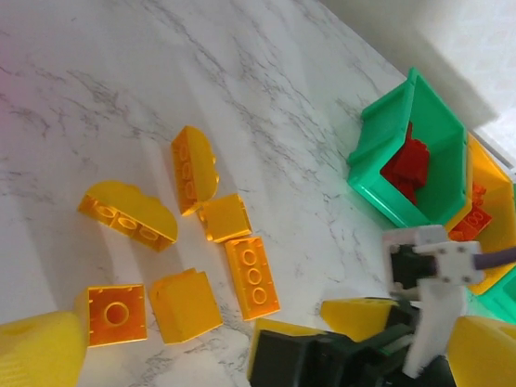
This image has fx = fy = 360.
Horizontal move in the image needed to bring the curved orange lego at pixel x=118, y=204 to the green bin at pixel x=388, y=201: right.
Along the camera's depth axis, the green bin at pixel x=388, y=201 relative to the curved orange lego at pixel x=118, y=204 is farther.
